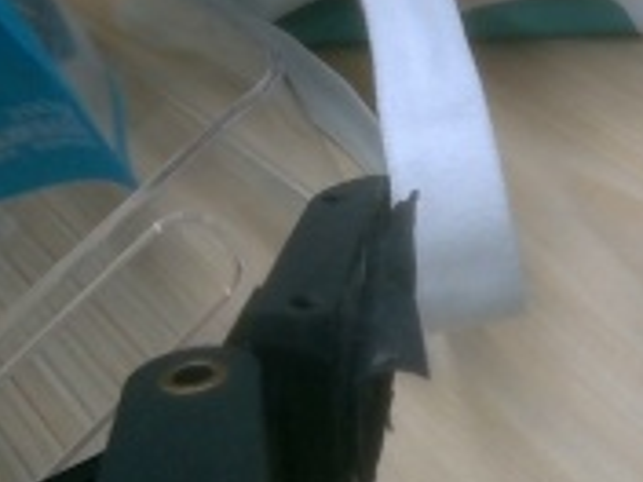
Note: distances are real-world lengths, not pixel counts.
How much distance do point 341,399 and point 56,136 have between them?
0.479 ft

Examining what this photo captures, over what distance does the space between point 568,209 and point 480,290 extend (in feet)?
0.197

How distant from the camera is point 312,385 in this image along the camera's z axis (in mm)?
73

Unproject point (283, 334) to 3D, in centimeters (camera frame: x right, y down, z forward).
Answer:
(-0.3, 0.8, 7.3)

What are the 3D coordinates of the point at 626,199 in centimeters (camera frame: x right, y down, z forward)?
(8.4, -1.1, 21.0)

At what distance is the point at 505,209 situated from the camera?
0.541 feet

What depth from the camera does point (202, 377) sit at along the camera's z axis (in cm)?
7.2

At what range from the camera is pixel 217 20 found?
0.287 m

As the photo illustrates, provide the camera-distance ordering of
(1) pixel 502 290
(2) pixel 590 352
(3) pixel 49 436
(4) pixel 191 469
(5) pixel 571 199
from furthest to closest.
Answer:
(3) pixel 49 436, (5) pixel 571 199, (2) pixel 590 352, (1) pixel 502 290, (4) pixel 191 469

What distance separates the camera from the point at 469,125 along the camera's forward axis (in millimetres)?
168

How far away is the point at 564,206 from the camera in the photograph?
21.6 centimetres

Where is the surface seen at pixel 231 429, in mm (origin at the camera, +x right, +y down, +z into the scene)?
(-6, 14, 64)

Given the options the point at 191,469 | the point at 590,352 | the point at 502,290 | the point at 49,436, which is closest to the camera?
the point at 191,469

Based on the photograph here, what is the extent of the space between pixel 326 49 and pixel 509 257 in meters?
0.143

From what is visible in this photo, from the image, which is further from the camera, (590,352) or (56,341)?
(56,341)

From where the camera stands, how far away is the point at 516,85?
245 mm

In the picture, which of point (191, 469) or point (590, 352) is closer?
point (191, 469)

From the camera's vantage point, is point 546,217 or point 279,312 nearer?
point 279,312

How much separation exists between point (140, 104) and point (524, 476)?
0.195 m

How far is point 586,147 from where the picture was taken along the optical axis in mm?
223

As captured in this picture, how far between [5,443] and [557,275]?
0.160 metres

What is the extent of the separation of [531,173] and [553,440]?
0.079 meters

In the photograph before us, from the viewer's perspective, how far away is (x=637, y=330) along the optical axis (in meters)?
0.190
